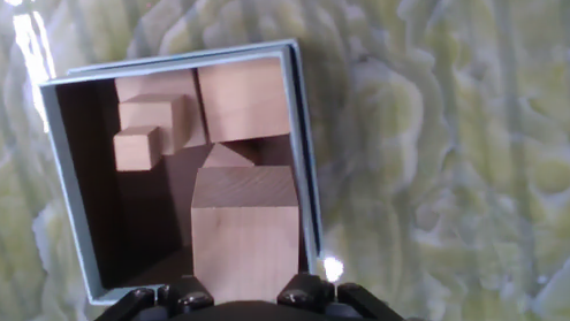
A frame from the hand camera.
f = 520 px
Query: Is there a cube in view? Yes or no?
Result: Yes.
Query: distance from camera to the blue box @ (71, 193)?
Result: 12.4 in.
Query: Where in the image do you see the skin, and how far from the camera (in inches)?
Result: No skin visible.
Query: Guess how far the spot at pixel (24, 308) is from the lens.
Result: 16.9 in.
